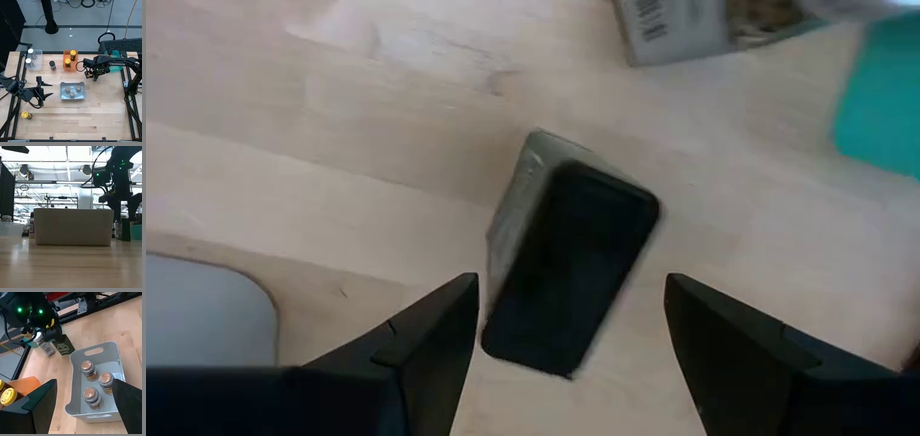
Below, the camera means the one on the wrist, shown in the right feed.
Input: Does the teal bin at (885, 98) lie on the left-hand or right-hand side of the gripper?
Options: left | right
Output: right
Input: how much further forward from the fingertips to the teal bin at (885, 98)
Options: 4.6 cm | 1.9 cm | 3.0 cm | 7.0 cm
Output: 7.0 cm
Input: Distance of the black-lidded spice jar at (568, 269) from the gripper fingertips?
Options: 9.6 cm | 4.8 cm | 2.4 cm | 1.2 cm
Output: 1.2 cm
